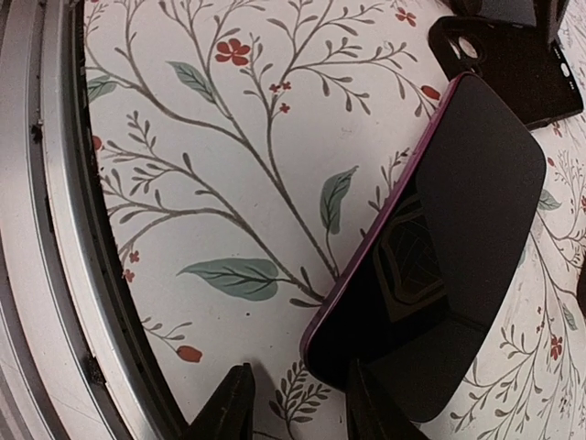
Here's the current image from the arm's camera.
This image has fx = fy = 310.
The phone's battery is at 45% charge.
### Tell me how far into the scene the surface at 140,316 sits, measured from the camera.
Approx. 95 millimetres

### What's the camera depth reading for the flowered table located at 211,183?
Approx. 108 millimetres

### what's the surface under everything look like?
It's a white surface printed with branches, green leaves and small red flowers.

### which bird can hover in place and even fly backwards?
A hummingbird

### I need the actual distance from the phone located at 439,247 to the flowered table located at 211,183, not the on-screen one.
Approx. 87 millimetres

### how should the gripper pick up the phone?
Grip gently by the side edges, avoid pressing the screen.

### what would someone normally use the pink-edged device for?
It's normally used for calls, messages and running apps.

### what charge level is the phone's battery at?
The phone's battery is at 45%.

